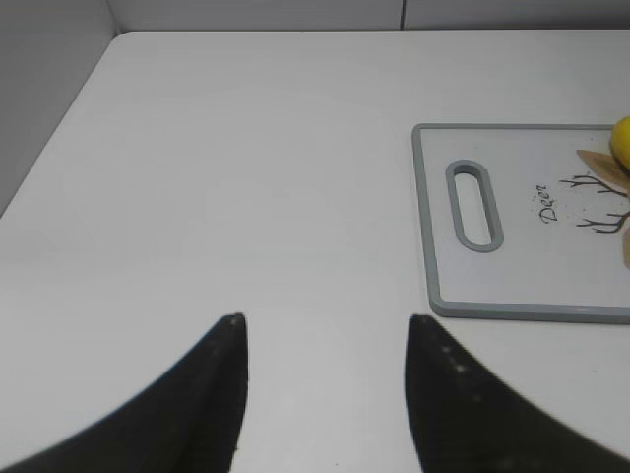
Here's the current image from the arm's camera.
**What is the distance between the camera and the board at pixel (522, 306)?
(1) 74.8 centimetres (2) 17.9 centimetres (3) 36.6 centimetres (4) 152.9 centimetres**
3

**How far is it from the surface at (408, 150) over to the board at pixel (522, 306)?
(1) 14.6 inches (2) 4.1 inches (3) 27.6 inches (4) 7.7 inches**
4

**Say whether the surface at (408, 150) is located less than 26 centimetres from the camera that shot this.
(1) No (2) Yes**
1

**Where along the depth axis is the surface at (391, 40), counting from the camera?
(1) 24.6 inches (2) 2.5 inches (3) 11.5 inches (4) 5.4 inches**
1

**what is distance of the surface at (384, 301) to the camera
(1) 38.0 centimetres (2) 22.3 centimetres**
1

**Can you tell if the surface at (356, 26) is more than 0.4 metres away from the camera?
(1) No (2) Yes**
2

